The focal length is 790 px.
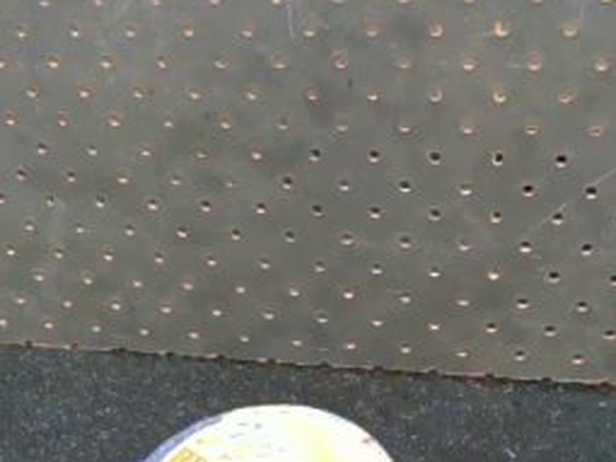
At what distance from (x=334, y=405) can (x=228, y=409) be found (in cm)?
4.7

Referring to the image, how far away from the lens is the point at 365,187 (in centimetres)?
33.5

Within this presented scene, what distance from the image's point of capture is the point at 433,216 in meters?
0.331

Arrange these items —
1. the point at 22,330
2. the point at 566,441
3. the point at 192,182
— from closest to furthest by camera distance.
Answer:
the point at 566,441 → the point at 192,182 → the point at 22,330

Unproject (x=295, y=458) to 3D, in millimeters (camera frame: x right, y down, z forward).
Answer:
(-4, 80, 276)

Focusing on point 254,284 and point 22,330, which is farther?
point 22,330

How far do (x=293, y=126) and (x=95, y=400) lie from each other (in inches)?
6.09

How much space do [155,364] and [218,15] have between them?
16.7 centimetres

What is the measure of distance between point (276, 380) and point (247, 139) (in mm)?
111

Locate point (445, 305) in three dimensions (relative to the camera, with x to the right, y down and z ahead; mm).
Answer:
(61, 33, 343)

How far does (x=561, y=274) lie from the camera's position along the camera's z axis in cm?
32.3

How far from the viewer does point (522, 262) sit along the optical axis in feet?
1.072

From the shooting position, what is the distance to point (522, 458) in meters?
0.305

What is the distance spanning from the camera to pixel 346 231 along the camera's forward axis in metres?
0.344

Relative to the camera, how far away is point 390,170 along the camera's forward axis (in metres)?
0.330

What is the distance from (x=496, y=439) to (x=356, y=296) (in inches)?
3.43

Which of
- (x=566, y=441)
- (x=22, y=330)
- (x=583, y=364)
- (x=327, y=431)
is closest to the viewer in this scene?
(x=327, y=431)

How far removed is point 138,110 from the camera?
352 mm

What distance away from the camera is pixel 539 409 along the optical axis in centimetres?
32.9

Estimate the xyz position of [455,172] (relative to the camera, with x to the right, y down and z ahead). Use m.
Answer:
(0.061, -0.024, 0.322)

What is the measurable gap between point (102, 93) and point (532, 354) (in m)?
0.219

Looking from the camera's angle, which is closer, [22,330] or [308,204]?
[308,204]

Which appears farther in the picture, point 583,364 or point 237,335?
point 237,335
